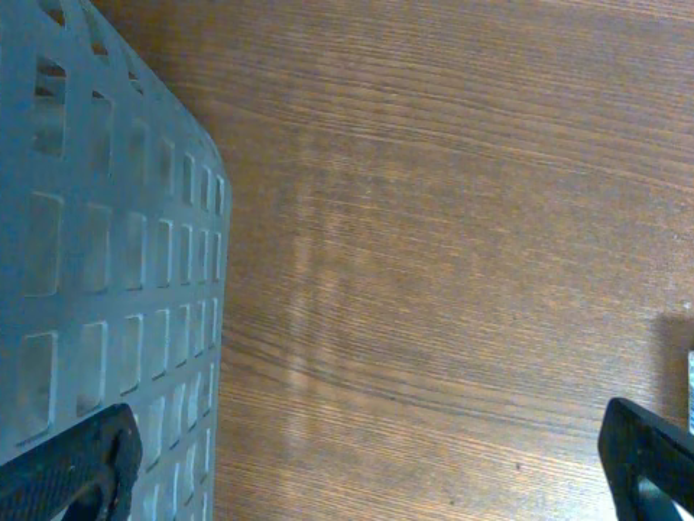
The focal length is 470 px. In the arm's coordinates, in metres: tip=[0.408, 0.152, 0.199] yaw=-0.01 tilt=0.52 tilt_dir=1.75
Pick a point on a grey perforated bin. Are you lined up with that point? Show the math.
Grey perforated bin: pixel (71, 188)
Going straight down, the gripper lands at: (406, 331)
Error right in the image: about -0.089 m
Error up in the image: about 0.055 m
Image right, in the arm's axes = (cos(yaw), sin(yaw)) = (cos(-0.01), sin(-0.01)) = (1.000, -0.010)
Image up, in the arm's axes = (-sin(yaw), cos(yaw)) = (0.010, 1.000)
Move = error right * image right + error up * image up = -0.089 * (1.000, -0.010) + 0.055 * (0.010, 1.000) = (-0.088, 0.056) m
Target = tip + move = (0.408, 0.152) + (-0.088, 0.056) = (0.320, 0.208) m
Distance to move = sqrt((-0.088)^2 + 0.056^2) = 0.104 m
Lined up (within 0.02 m)? 0.104 >= 0.02, so no
